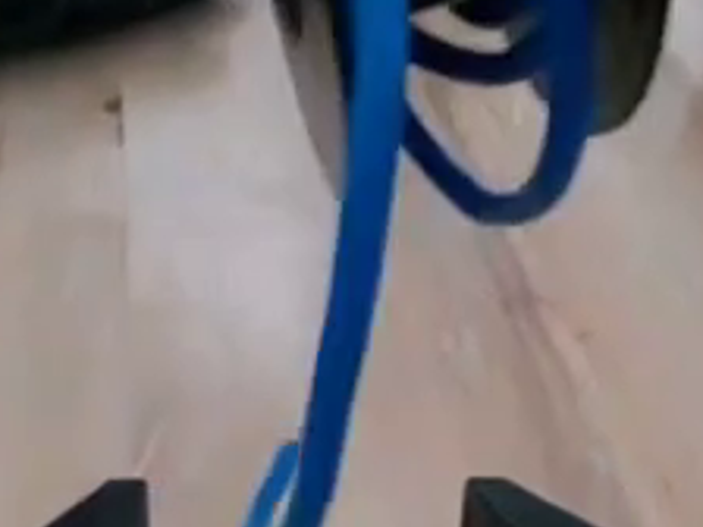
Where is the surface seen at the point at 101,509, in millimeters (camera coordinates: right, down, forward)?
(-23, 23, 90)

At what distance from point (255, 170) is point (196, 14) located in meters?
0.12

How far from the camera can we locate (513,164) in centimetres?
38.2

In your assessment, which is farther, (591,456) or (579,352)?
(579,352)

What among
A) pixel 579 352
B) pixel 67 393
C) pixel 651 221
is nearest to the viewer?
pixel 67 393

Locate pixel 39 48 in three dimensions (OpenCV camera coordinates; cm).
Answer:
(-12.9, -8.8, 41.4)

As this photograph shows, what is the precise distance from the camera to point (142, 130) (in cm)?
37.6

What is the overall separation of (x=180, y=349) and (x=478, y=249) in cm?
10.8

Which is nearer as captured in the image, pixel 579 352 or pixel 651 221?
pixel 579 352

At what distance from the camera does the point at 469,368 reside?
298mm

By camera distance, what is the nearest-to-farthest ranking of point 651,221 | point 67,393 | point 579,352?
point 67,393 → point 579,352 → point 651,221

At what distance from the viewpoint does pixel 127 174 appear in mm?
354

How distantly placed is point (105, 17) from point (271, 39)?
71 millimetres

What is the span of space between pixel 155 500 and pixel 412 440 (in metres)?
0.07

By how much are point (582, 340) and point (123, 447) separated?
0.14m

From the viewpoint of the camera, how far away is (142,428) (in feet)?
0.87

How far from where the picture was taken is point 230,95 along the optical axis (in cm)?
40.1

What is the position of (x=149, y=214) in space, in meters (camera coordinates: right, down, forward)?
(-0.068, -0.016, 0.336)

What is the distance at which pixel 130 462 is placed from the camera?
254mm

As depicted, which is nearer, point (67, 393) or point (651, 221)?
point (67, 393)

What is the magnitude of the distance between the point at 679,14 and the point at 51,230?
31.5cm

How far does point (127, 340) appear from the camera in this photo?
0.949 feet

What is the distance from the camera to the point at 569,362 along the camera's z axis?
30.5 cm
